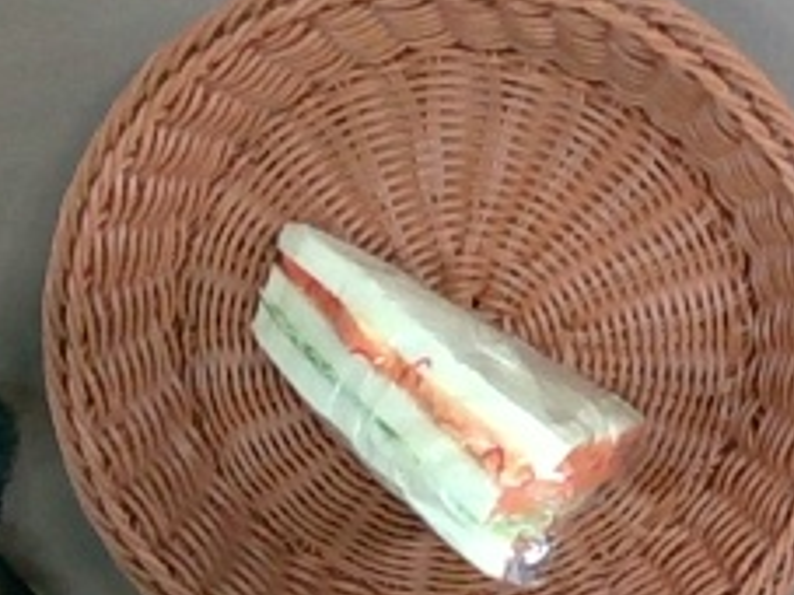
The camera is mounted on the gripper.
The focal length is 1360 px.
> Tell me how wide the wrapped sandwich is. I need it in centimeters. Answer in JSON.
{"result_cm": 6.1}
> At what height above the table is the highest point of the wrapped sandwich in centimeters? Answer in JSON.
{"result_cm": 13.0}
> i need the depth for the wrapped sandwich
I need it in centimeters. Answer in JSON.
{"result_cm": 42.1}
